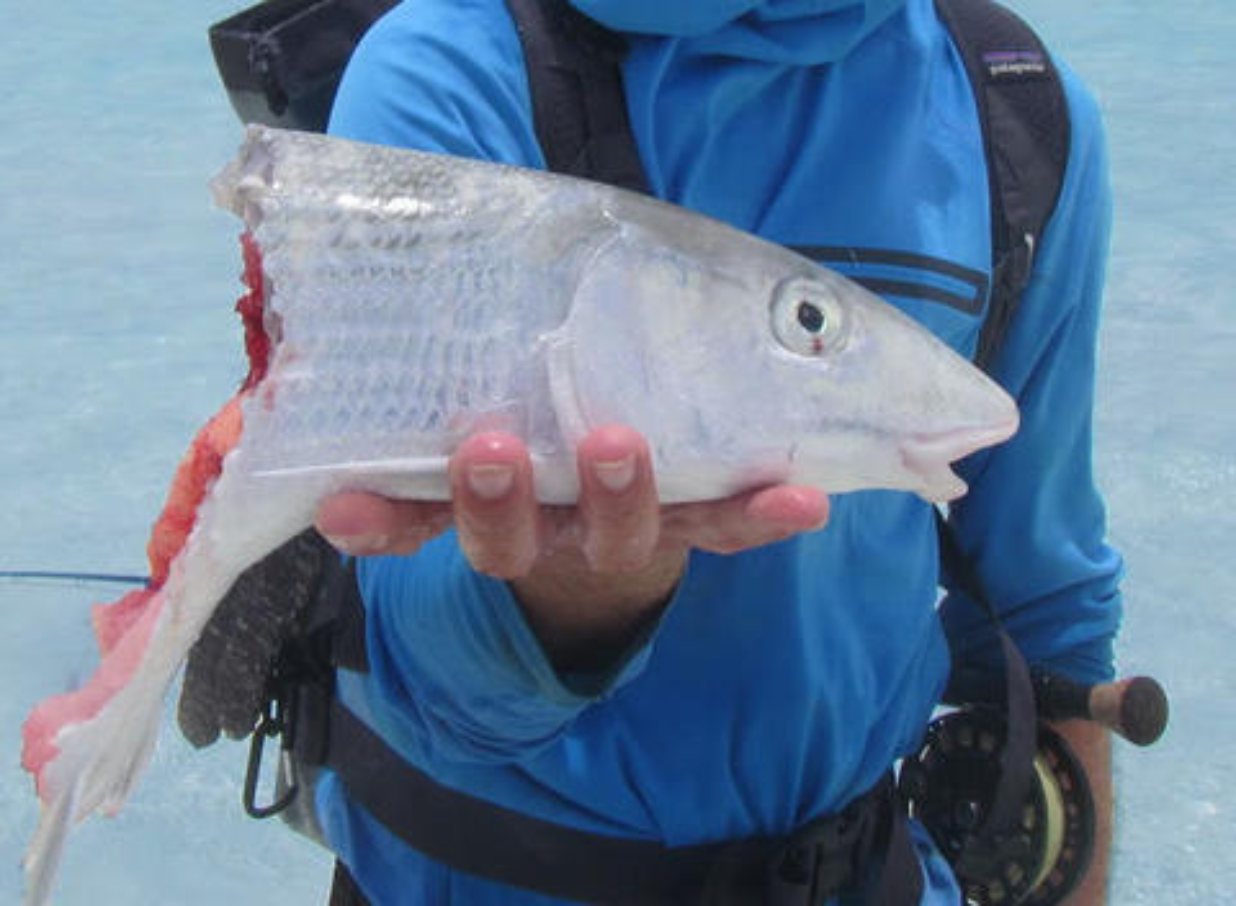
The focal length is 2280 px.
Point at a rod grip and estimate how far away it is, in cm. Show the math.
Pixel: (1108, 703)
Opposite edges: (1036, 693), (1167, 714)
Size in the image = sqrt((1167 - 1036)**2 + (714 - 693)**2) = 133 px
True size ~ 7.0 cm
Depth = focal length * true size / size in the image = 2280 * 7.0 / 133 = 120.0 cm
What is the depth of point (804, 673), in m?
1.039
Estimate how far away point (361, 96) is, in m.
0.948
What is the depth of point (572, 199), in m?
0.828
